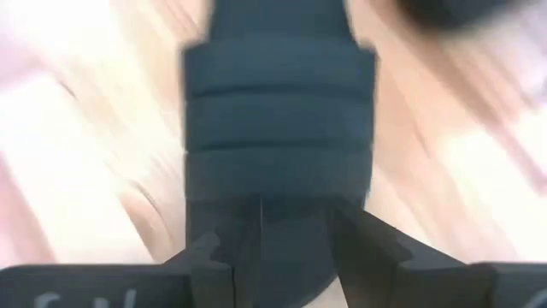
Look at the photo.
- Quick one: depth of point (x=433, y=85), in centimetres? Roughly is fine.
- about 19 centimetres
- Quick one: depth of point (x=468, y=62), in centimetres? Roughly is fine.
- about 20 centimetres
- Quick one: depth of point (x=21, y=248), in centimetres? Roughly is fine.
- about 15 centimetres
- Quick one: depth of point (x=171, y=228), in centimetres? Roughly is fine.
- about 16 centimetres
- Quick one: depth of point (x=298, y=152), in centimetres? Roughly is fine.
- about 12 centimetres
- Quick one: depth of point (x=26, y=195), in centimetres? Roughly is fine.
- about 15 centimetres
